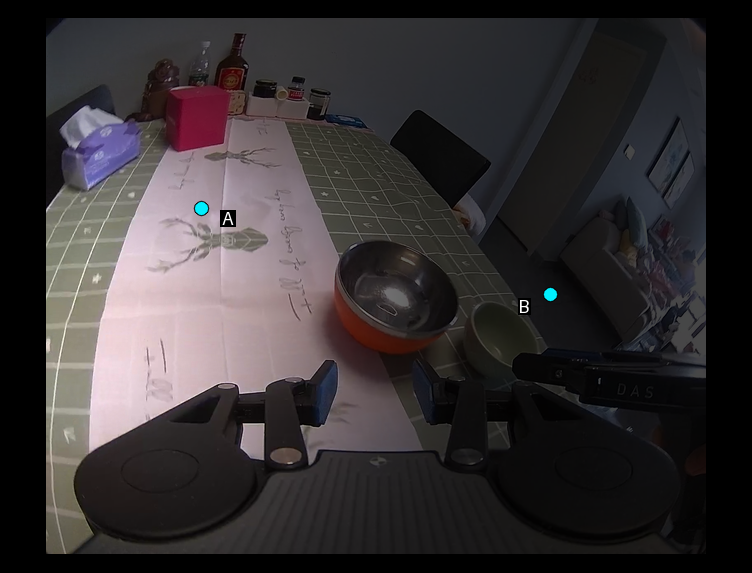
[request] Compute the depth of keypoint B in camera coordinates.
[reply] 2114 millimeters
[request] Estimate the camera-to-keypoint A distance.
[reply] 391 millimeters
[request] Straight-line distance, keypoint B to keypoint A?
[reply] 2355 millimeters
